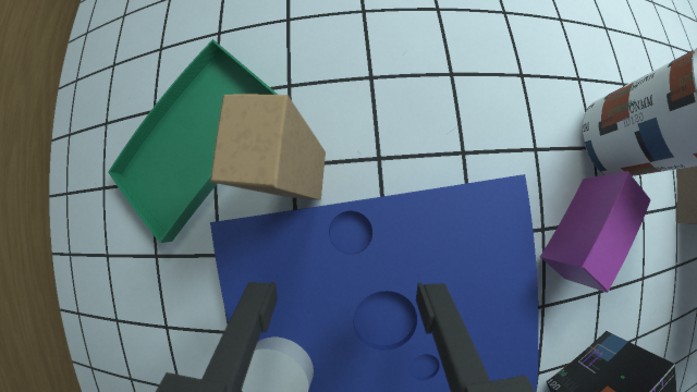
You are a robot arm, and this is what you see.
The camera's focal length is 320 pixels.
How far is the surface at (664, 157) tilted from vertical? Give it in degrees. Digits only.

0

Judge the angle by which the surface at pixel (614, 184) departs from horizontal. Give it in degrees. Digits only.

90

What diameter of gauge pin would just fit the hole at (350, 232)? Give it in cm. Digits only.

3

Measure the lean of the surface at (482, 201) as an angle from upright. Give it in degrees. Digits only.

90

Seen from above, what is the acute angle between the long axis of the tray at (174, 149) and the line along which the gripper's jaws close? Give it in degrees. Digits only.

48

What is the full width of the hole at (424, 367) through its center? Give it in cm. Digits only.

2

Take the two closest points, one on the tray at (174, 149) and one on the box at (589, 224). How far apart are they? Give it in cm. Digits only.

21

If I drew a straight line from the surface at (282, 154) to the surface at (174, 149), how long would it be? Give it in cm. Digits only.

16

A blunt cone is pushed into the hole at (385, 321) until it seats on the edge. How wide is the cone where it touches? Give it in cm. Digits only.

4

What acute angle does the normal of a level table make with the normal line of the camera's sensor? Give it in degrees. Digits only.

4

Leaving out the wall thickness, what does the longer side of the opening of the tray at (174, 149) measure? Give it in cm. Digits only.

13

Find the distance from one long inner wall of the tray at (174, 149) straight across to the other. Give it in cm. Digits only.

7

